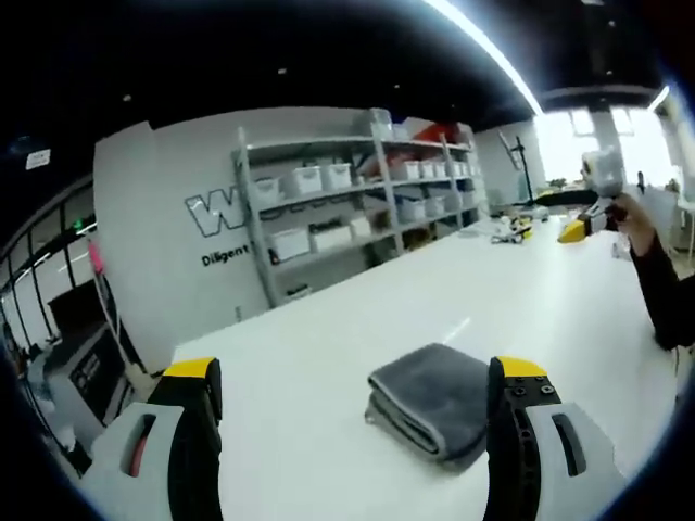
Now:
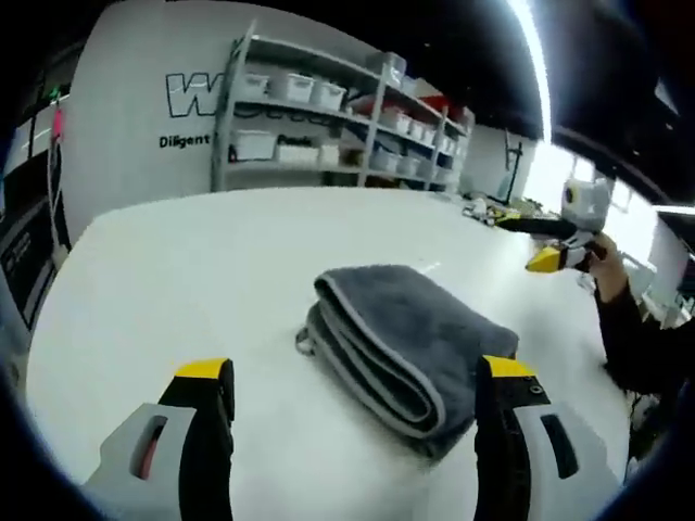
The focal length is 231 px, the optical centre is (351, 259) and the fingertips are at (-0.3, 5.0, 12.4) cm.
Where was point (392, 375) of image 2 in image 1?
[418, 427]
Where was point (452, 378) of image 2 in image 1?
[455, 421]
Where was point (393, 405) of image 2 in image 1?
[422, 443]
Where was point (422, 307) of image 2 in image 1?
[438, 377]
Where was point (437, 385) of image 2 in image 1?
[441, 430]
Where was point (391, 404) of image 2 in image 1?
[421, 443]
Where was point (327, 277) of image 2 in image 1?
[373, 377]
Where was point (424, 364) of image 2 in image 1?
[436, 417]
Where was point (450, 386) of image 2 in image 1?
[452, 427]
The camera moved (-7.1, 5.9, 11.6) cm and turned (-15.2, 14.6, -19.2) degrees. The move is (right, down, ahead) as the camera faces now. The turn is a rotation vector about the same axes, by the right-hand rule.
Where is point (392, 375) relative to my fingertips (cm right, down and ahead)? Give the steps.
In image 1: (418, 427)
Lens distortion: large, but it has little effect on this depth
Without the rotation = (418, 427) rotated by (15.2, -14.6, 19.2) degrees = (313, 348)
Shift in x = 313 - 392 = -79 px
Pixels from centre = 313 - 351 = -38 px
Depth = (focal length * move right - pixels from centre * move ahead) / shift = (231 * (-7.1) - (-38) * 11.6) / (-79) = (-1640.1 - (-440.8)) / (-79) = -1199.3 / (-79) = 15.2 cm
Right of the camera ~ 3.0 cm
Down from the camera ~ 8.5 cm
From the fingertips = (right, down, depth) - fingertips = (3.0, 8.5, 15.2) - (-0.3, 5.0, 12.4) = (3.3, 3.5, 2.8) cm
Is that point where the fingertips would close? no
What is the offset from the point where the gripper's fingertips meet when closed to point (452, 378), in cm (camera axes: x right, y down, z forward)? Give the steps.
In image 1: (455, 421)
Lens distortion: large, but it has little effect on this depth
Without the rotation = (455, 421) rotated by (15.2, -14.6, 19.2) degrees = (344, 349)
Shift in x = 344 - 452 = -108 px
Pixels from centre = 344 - 351 = -7 px
Depth = (focal length * move right - pixels from centre * move ahead) / shift = (231 * (-7.1) - (-7) * 11.6) / (-108) = (-1640.1 - (-81.2)) / (-108) = -1558.9 / (-108) = 14.4 cm
Right of the camera ~ 7.5 cm
Down from the camera ~ 8.9 cm
From the fingertips = (right, down, depth) - fingertips = (7.5, 8.9, 14.4) - (-0.3, 5.0, 12.4) = (7.8, 3.9, 2.0) cm
Is that point where the fingertips would close? no
